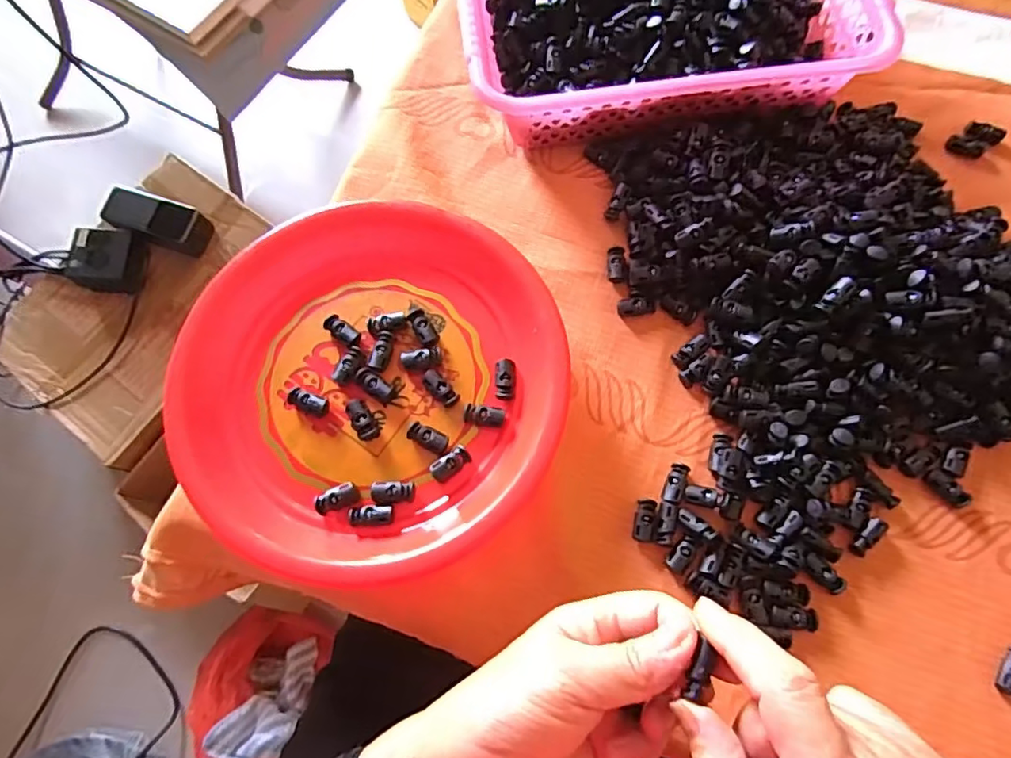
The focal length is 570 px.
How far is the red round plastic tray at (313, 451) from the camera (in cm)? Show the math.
Endpoints: (163, 392), (569, 392)
True size ≈ 27.9 cm
Size in the image = 569 - 163 = 406 px
Distance = focal length · true size / size in the image = 570 · 27.9 / 406 = 39.2 cm
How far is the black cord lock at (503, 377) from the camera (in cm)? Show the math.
Endpoints: (505, 358), (505, 400)
True size ≈ 2.9 cm
Size in the image = 400 - 358 = 42 px
Distance = focal length · true size / size in the image = 570 · 2.9 / 42 = 39.4 cm
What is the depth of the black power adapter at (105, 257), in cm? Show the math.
Endpoints: (64, 261), (147, 261)
True size ≈ 11.2 cm
Size in the image = 147 - 64 = 83 px
Distance = focal length · true size / size in the image = 570 · 11.2 / 83 = 76.9 cm
